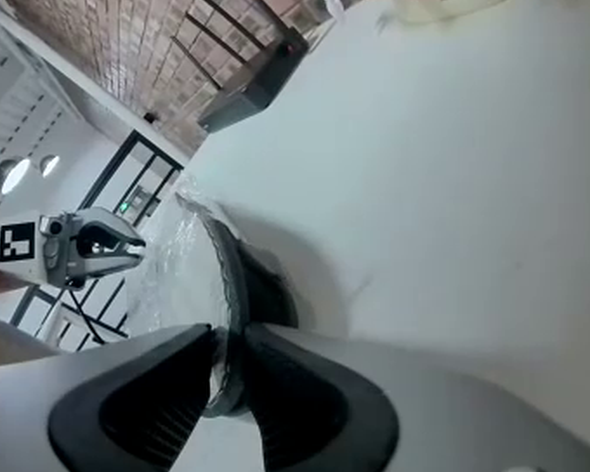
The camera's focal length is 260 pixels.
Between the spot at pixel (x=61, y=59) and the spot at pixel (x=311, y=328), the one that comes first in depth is the spot at pixel (x=311, y=328).
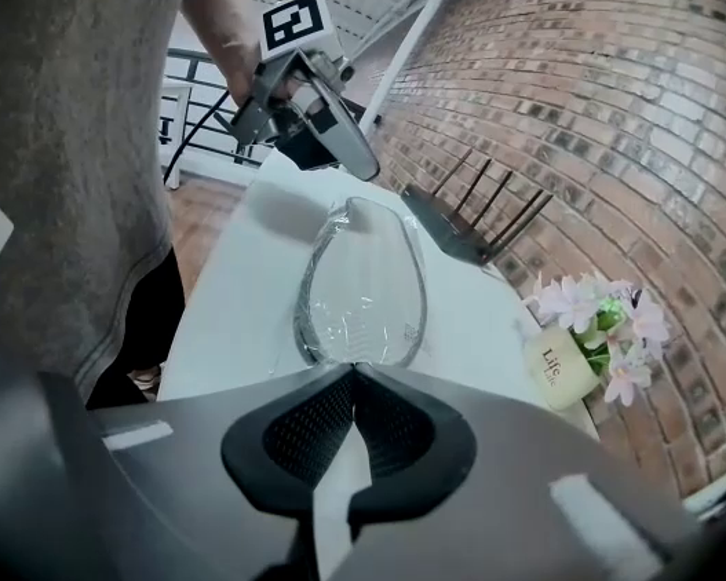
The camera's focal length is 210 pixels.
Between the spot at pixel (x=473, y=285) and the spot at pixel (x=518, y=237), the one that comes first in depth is the spot at pixel (x=473, y=285).
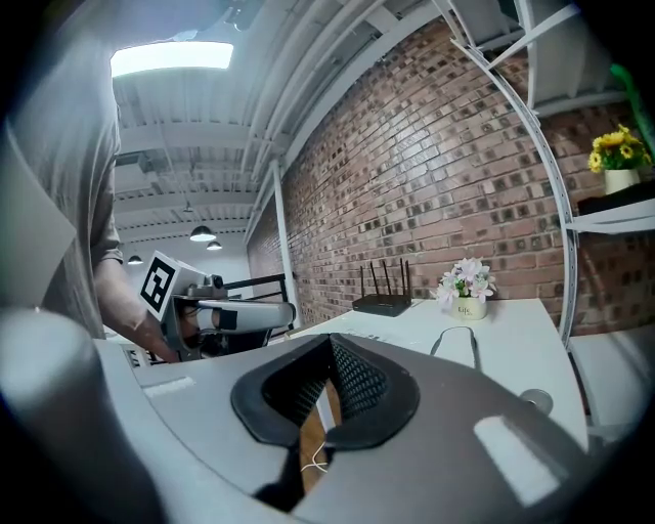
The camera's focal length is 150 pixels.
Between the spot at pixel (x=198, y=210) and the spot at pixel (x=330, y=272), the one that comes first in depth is the spot at pixel (x=330, y=272).
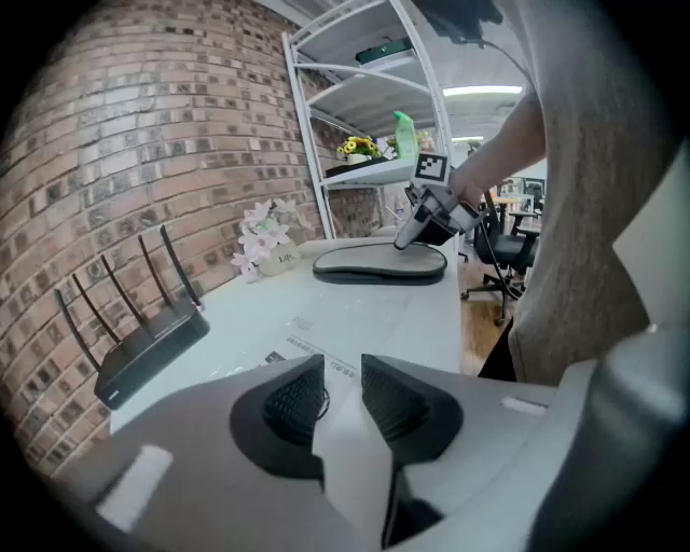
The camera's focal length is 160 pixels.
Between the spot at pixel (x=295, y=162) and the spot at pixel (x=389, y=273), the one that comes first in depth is the spot at pixel (x=389, y=273).
